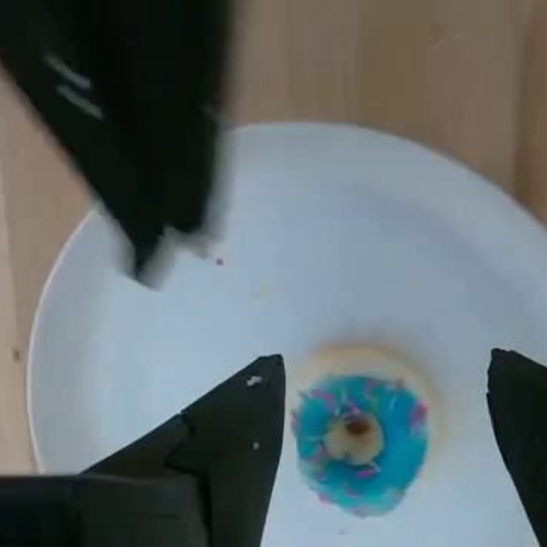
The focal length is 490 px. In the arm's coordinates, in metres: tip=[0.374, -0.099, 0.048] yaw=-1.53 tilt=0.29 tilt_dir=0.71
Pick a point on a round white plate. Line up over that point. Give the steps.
Round white plate: pixel (456, 260)
Going straight down, the gripper lands at: (397, 320)
Offset right in the image ≈ 0.018 m
Offset up in the image ≈ 0.020 m
Image right, in the arm's axes = (cos(yaw), sin(yaw)) = (cos(-1.53), sin(-1.53)) = (0.041, -0.999)
Image up, in the arm's axes = (-sin(yaw), cos(yaw)) = (0.999, 0.041)
Move = offset right · image right + offset up · image up = 0.018 · (0.041, -0.999) + 0.020 · (0.999, 0.041) = (0.021, -0.017) m
Target = tip + move = (0.374, -0.099) + (0.021, -0.017) = (0.395, -0.116) m
Length of the move = √(0.021² + (-0.017)²) = 0.027 m
Lined up before the move (within 0.02 m)? 0.027 ≥ 0.02, so no
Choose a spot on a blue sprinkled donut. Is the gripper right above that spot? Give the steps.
Blue sprinkled donut: pixel (357, 442)
Going straight down, the gripper lands at: (397, 320)
Offset right in the image ≈ -0.012 m
Offset up in the image ≈ -0.039 m
Image right, in the arm's axes = (cos(yaw), sin(yaw)) = (cos(-1.53), sin(-1.53)) = (0.041, -0.999)
Image up, in the arm's axes = (-sin(yaw), cos(yaw)) = (0.999, 0.041)
Move = offset right · image right + offset up · image up = -0.012 · (0.041, -0.999) + (-0.039) · (0.999, 0.041) = (-0.039, 0.010) m
Target = tip + move = (0.374, -0.099) + (-0.039, 0.010) = (0.335, -0.089) m
Length of the move = √((-0.039)² + 0.010²) = 0.040 m
Lined up (within 0.02 m)? 0.040 ≥ 0.02, so no
